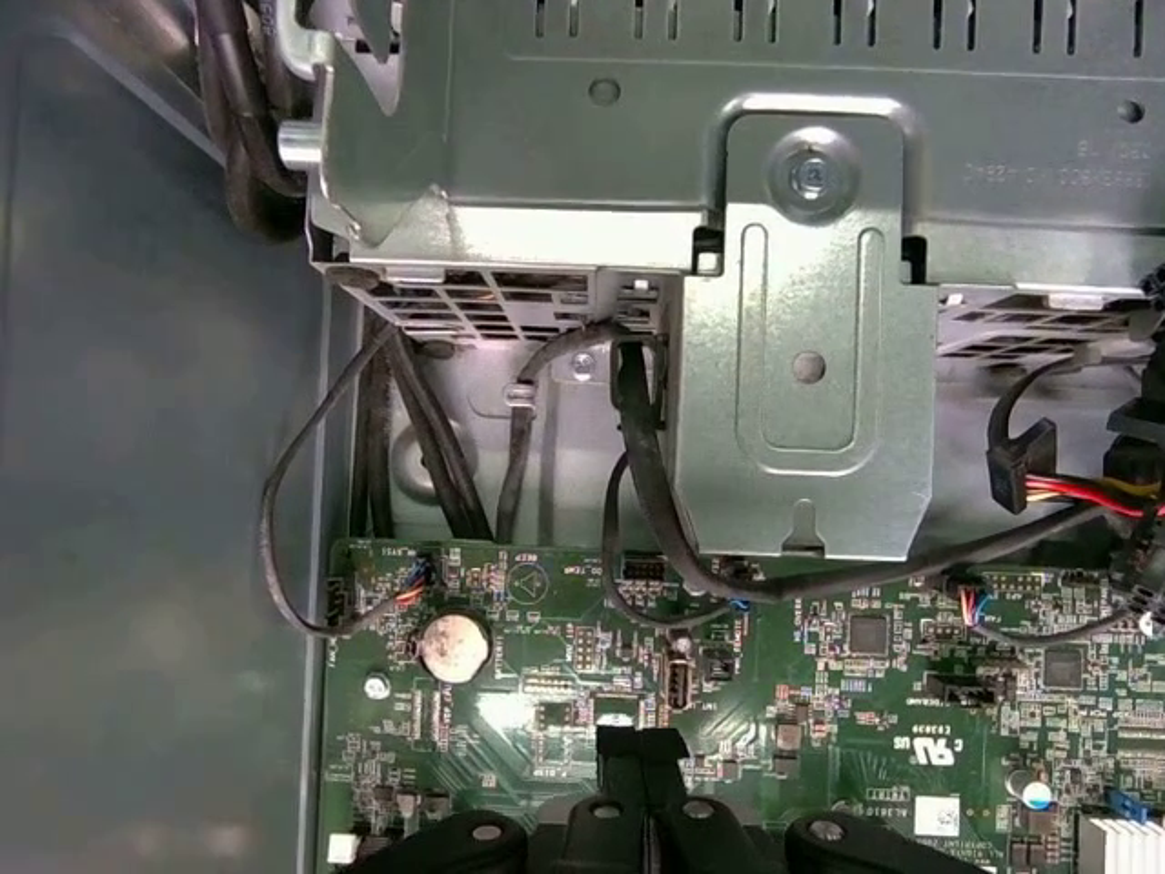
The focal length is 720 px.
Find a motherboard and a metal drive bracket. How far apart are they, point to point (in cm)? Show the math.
Motherboard: at (860, 701), depth ≈ 21.3 cm
Metal drive bracket: at (803, 355), depth ≈ 13.6 cm
Difference in the image plane ≈ 10.2 cm
Depth difference = 21.3 - 13.6 = 7.7 cm
Distance = √(difference in the image plane² + depth difference²) = √(10.2² + 7.7²) = 12.8 cm
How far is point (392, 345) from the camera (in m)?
0.219
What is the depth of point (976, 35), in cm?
13.6
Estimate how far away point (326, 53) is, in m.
0.079
